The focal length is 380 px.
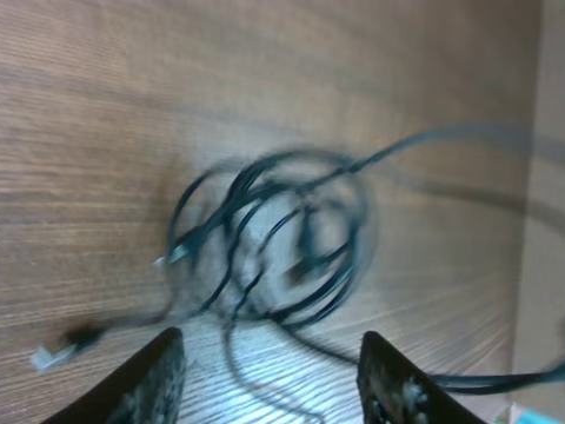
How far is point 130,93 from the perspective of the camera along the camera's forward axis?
216 millimetres

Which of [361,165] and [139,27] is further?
[361,165]

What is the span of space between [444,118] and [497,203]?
0.758ft

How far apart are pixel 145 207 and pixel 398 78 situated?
30.1 centimetres

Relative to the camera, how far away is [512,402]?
29.91 inches

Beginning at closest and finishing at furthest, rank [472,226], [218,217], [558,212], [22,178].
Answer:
[22,178], [218,217], [472,226], [558,212]

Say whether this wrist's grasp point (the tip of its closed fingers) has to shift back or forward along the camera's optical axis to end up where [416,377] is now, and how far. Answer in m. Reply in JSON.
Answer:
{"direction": "back", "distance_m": 0.027}

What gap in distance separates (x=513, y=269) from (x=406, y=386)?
2.497ft

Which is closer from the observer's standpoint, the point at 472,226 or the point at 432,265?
the point at 432,265

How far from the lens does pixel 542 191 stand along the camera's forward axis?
728mm

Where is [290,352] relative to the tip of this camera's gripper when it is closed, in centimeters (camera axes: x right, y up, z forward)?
(0.9, -8.4, 22.5)

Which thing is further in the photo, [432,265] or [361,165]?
[432,265]

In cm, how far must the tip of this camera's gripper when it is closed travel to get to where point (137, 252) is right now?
15.5

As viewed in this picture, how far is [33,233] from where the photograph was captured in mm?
188

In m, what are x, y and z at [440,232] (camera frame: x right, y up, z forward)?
(0.203, -0.026, 0.492)

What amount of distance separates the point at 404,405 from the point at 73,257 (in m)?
0.190

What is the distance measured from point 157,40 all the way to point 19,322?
0.559 ft

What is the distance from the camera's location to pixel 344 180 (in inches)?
13.85

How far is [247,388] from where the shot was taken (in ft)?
0.955

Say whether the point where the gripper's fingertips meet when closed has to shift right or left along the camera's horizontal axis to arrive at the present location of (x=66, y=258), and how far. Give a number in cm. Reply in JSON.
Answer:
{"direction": "left", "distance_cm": 11.2}

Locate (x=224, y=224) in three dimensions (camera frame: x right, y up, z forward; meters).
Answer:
(-0.041, -0.009, 0.266)

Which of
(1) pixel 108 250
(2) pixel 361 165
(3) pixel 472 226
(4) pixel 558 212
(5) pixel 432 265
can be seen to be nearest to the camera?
(1) pixel 108 250

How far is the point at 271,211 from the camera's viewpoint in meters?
0.294

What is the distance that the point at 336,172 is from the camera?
343 mm

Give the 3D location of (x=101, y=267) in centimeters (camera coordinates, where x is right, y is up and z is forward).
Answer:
(-10.1, -3.1, 21.2)

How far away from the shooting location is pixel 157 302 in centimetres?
23.6

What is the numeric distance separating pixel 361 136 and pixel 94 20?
24.3 cm
